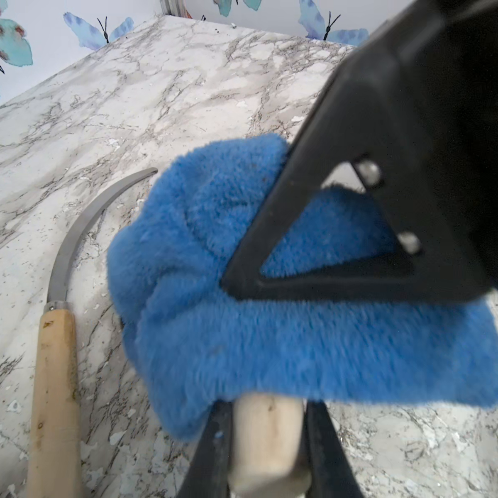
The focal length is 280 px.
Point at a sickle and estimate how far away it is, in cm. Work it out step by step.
Position in the image: (268, 443)
Edges: (233, 445), (300, 445)
Apparent size = 300 − 233 = 67 px
Physical size ≈ 1.8 cm
Distance = focal length × physical size ÷ apparent size = 280 × 1.8 ÷ 67 = 7.5 cm
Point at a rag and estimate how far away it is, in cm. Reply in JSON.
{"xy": [286, 345], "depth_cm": 8.2}
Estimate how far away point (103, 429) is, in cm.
17.1
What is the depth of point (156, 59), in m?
0.45
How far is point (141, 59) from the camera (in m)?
0.45
